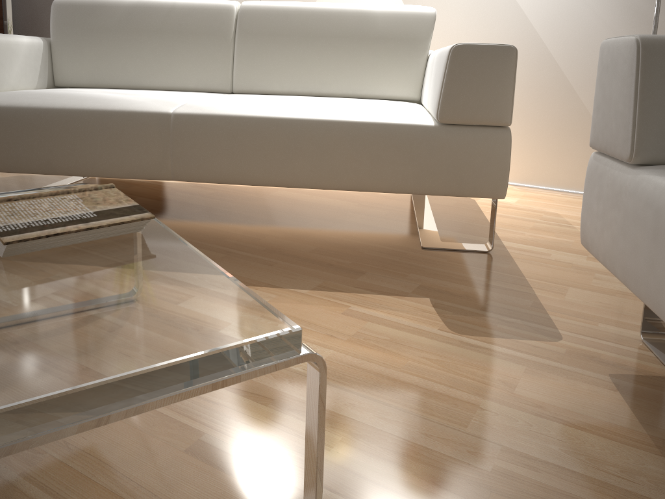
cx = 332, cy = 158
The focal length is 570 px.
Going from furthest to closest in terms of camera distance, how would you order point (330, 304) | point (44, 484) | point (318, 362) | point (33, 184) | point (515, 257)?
point (33, 184) > point (515, 257) > point (330, 304) > point (44, 484) > point (318, 362)

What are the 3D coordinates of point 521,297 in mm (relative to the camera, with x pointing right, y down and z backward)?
(435, 320, -1307)

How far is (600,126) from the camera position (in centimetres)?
100

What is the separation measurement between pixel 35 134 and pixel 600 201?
1389 mm

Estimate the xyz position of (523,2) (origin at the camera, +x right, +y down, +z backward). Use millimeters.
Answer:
(829, -674, -2464)

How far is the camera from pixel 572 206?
2.20m

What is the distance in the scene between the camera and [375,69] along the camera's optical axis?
2.03 m

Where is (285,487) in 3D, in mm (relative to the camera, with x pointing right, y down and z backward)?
(-58, 405, -700)

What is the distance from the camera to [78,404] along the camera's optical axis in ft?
1.51

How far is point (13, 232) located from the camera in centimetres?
74

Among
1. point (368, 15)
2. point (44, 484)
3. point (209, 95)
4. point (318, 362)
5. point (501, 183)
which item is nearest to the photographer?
point (318, 362)

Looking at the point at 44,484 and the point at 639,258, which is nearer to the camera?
the point at 44,484

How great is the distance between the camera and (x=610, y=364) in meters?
1.02

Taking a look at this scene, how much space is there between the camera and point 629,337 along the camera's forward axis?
1128mm

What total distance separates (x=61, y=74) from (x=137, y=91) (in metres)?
0.46

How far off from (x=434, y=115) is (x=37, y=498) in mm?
1134

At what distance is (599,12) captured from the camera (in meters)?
2.32

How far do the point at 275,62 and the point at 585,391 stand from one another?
1.48m

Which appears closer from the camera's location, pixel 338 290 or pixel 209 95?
pixel 338 290

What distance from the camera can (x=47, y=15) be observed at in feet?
13.5

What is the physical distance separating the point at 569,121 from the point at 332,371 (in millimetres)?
1853

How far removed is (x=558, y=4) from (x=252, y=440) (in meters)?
2.19
